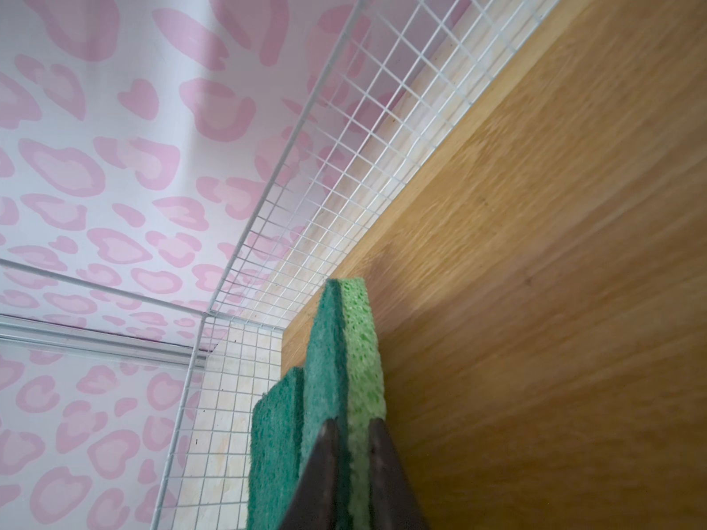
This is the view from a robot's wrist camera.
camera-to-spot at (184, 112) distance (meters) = 0.283
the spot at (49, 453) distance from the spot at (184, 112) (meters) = 0.597
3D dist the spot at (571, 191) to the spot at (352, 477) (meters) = 0.107
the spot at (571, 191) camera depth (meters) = 0.099
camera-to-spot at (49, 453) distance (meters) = 0.495
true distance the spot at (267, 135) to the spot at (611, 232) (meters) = 0.295
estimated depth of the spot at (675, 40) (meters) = 0.087
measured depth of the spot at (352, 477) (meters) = 0.079
